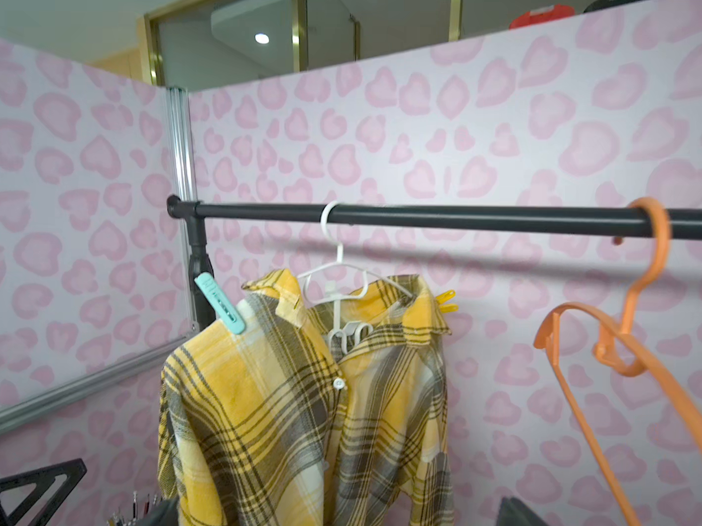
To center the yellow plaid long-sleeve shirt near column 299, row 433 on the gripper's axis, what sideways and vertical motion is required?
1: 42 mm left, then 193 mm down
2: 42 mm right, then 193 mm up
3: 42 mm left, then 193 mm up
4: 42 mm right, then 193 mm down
1
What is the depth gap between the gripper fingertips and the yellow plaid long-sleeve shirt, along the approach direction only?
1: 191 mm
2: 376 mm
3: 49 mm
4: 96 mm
1
